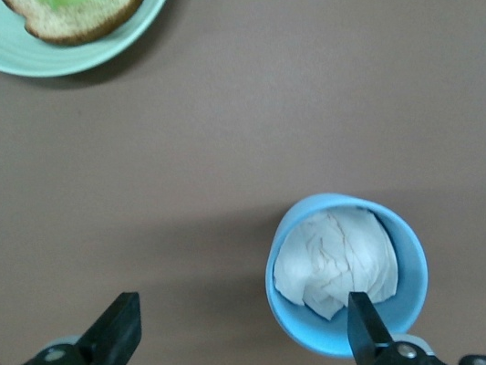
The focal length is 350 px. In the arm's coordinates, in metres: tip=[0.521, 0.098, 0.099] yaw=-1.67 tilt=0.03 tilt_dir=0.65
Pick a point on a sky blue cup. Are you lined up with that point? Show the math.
Sky blue cup: pixel (322, 336)
Where the gripper would land: (257, 237)
Offset right in the picture ≈ 0.039 m
Offset up in the picture ≈ -0.031 m
Picture right, in the arm's axes = (cos(yaw), sin(yaw)) = (cos(-1.67), sin(-1.67)) = (-0.099, -0.995)
Picture up, in the arm's axes = (-sin(yaw), cos(yaw)) = (0.995, -0.099)
Move = offset right * picture right + offset up * picture up = 0.039 * (-0.099, -0.995) + (-0.031) * (0.995, -0.099) = (-0.035, -0.036) m
Goal = tip + move = (0.521, 0.098) + (-0.035, -0.036) = (0.486, 0.062) m
Length of the move = sqrt((-0.035)^2 + (-0.036)^2) = 0.050 m
Lined up (within 0.02 m)? 0.050 >= 0.02, so no
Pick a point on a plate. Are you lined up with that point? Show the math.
Plate: pixel (4, 47)
Where the gripper would land: (257, 237)
Offset right in the picture ≈ -0.183 m
Offset up in the picture ≈ 0.148 m
Picture right, in the arm's axes = (cos(yaw), sin(yaw)) = (cos(-1.67), sin(-1.67)) = (-0.099, -0.995)
Picture up, in the arm's axes = (-sin(yaw), cos(yaw)) = (0.995, -0.099)
Move = offset right * picture right + offset up * picture up = -0.183 * (-0.099, -0.995) + 0.148 * (0.995, -0.099) = (0.165, 0.167) m
Goal = tip + move = (0.521, 0.098) + (0.165, 0.167) = (0.686, 0.265) m
Length of the move = sqrt(0.165^2 + 0.167^2) = 0.235 m
Lined up (within 0.02 m)? 0.235 >= 0.02, so no
